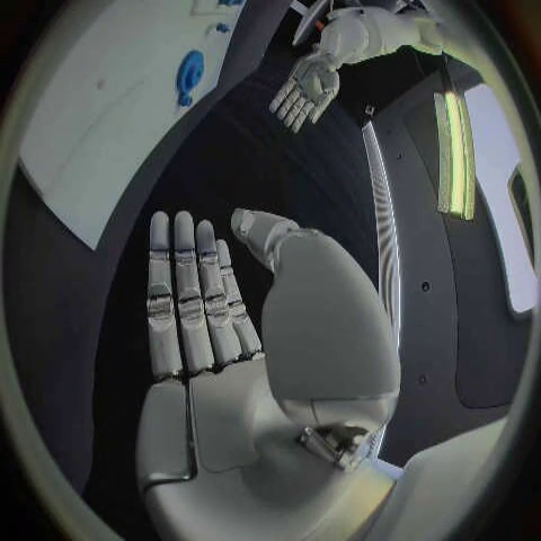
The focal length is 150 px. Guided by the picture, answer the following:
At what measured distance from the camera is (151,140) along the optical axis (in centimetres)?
16.4

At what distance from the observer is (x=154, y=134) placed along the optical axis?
0.165 metres
